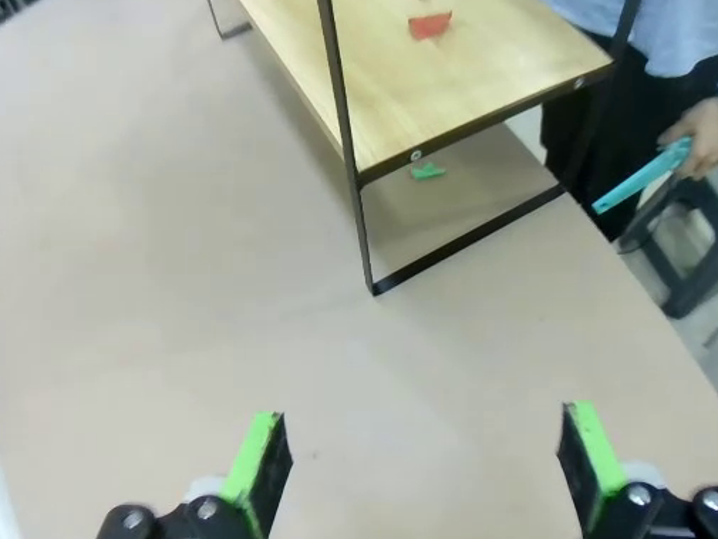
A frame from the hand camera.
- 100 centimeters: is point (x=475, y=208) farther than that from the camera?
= No.
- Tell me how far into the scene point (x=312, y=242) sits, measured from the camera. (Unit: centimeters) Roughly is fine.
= 45
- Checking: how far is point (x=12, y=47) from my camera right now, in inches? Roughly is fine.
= 26
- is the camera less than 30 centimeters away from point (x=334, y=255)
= No.
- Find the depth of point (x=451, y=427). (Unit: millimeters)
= 366
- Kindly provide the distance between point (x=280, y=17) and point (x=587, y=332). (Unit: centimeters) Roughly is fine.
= 34
